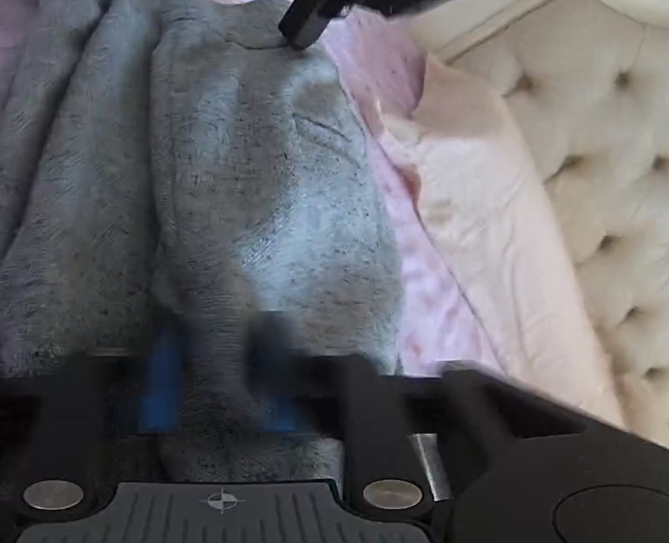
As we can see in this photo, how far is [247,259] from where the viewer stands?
158 millimetres

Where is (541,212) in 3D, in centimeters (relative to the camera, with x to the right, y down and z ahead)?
(26.3, -6.6, 69.6)

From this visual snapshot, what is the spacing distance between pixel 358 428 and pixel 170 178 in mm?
113

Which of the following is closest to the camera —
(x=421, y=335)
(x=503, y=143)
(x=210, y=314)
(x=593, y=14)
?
(x=210, y=314)

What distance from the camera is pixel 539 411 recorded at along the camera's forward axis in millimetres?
84

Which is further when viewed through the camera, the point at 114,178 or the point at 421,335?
the point at 421,335

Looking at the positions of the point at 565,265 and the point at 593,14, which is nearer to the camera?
the point at 565,265

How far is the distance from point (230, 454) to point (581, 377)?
0.72 m

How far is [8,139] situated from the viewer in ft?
0.55

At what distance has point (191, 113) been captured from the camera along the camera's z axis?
180mm

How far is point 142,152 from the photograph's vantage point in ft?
0.59

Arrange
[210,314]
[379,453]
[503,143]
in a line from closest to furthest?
1. [379,453]
2. [210,314]
3. [503,143]

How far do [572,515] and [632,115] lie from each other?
3.425ft

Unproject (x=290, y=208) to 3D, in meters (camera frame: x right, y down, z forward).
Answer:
(-0.013, -0.019, 0.177)

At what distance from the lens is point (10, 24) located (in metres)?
0.21

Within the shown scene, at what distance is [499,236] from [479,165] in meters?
0.09

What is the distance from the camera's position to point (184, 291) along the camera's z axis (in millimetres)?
150

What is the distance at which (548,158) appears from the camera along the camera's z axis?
983 mm

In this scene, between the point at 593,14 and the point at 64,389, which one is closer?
the point at 64,389

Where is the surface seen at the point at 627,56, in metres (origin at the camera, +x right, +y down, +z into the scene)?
(0.539, -0.351, 0.883)

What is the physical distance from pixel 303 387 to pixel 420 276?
16.89 inches

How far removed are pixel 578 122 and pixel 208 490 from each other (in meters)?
1.03

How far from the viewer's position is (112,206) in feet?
0.55
